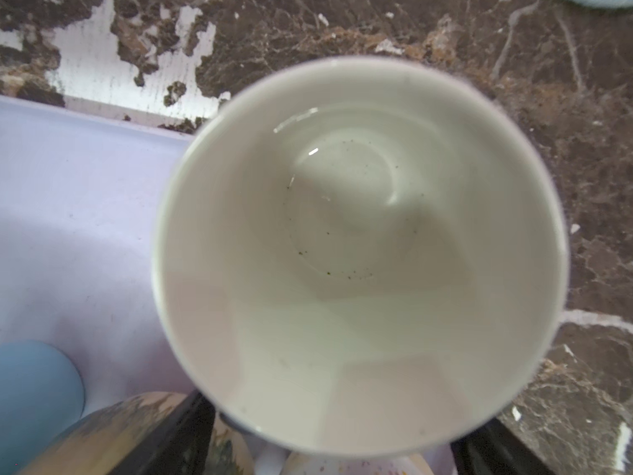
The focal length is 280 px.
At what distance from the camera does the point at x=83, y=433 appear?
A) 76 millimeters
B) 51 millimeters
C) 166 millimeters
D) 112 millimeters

D)

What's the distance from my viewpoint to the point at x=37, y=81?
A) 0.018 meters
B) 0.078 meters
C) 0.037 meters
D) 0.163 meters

D)

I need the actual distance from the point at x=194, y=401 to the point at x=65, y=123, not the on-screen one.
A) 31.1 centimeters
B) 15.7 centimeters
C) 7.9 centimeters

B)

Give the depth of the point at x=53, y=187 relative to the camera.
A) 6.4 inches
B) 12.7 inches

A)

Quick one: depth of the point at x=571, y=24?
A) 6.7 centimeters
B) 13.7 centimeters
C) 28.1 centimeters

B)

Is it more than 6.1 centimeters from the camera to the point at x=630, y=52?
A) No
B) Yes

B)

